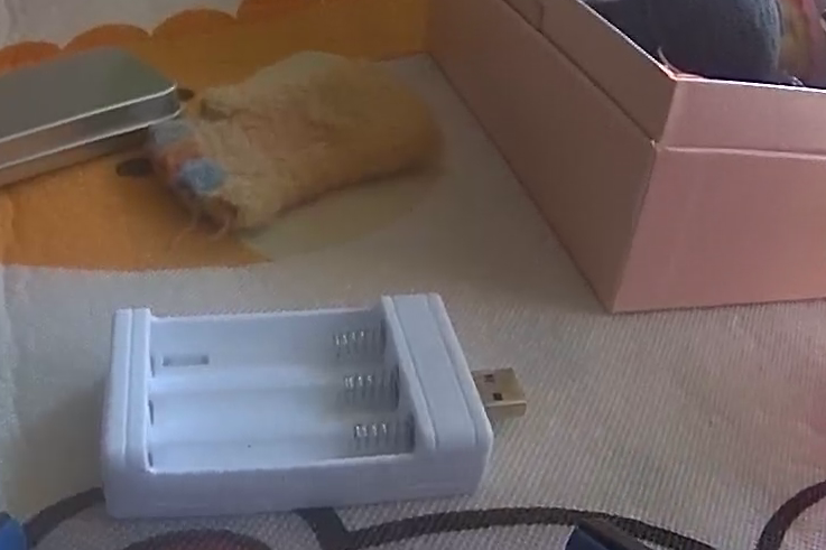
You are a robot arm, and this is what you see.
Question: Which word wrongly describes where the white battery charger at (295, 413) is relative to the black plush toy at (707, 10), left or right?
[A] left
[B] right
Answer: [B] right

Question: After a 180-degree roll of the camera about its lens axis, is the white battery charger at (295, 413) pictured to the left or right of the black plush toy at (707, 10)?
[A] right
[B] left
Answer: [A] right

